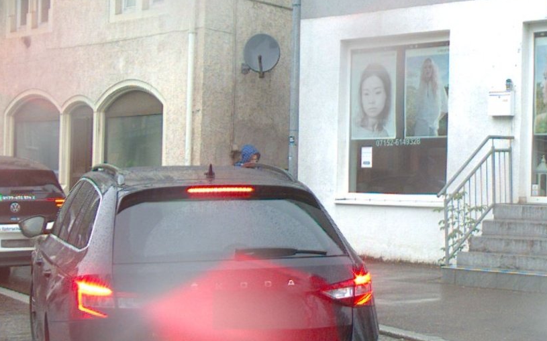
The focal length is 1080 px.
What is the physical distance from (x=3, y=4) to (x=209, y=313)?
20.7 meters

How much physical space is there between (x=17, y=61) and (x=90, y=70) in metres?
2.94

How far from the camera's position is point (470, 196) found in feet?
49.2

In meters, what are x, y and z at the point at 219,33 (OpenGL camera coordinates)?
(-0.97, 2.34, -19.57)

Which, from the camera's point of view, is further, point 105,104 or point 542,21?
point 105,104

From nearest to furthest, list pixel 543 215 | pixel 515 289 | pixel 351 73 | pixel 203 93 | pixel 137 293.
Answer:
1. pixel 137 293
2. pixel 515 289
3. pixel 543 215
4. pixel 351 73
5. pixel 203 93

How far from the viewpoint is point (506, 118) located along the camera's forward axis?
1462 centimetres

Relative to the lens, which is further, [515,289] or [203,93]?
[203,93]

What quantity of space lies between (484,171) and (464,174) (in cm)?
35

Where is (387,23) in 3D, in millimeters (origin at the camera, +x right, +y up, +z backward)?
(1711, 2109, -16221)

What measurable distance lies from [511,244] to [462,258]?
2.11 ft

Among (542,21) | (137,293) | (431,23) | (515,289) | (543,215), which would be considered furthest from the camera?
(431,23)

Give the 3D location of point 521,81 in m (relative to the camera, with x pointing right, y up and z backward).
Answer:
(3.36, 1.15, -14.49)

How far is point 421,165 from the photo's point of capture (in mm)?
18362

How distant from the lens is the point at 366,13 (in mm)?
16532

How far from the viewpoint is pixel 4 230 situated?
13584mm

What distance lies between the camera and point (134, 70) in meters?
20.9

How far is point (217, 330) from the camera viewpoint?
538 cm

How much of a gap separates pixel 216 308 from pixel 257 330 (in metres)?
0.23

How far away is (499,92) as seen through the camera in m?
14.6

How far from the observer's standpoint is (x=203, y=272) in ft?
17.9

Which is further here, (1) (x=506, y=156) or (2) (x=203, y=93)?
(2) (x=203, y=93)

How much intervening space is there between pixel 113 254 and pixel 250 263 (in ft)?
2.17
